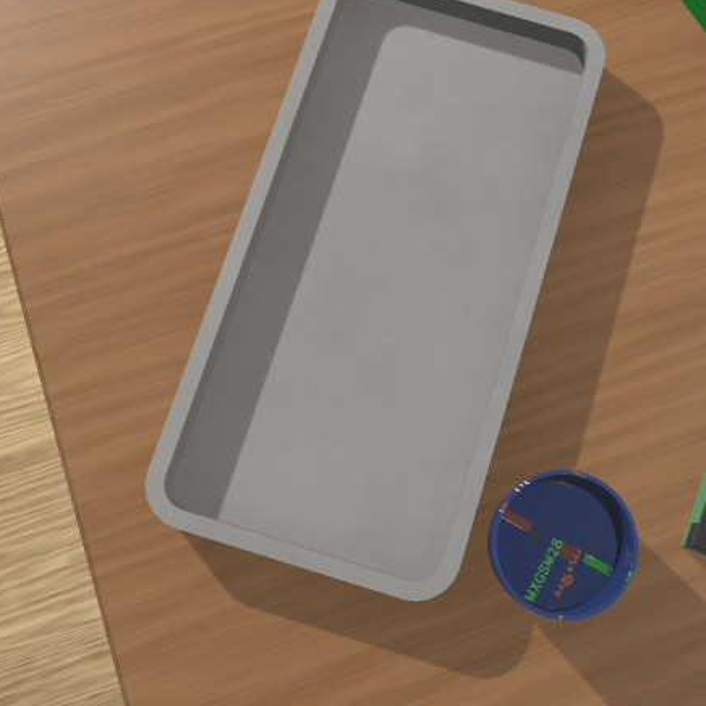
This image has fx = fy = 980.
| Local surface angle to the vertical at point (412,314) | 90 deg |
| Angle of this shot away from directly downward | 11 deg |
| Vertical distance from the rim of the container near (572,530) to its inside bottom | 20 millimeters |
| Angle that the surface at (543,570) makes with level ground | 0 deg |
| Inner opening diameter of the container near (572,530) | 36 millimeters |
